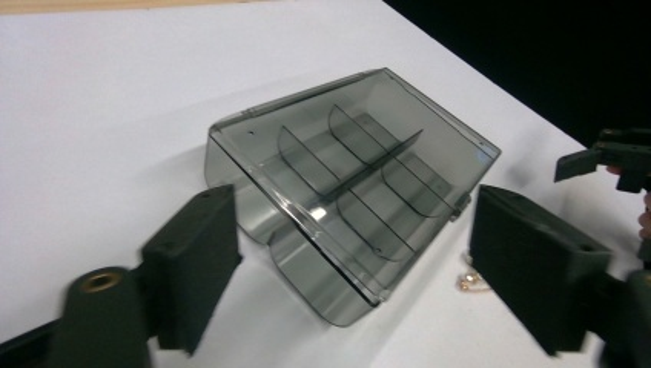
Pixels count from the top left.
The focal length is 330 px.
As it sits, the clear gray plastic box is 4.8 centimetres tall.
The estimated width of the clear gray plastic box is 13.0 centimetres.
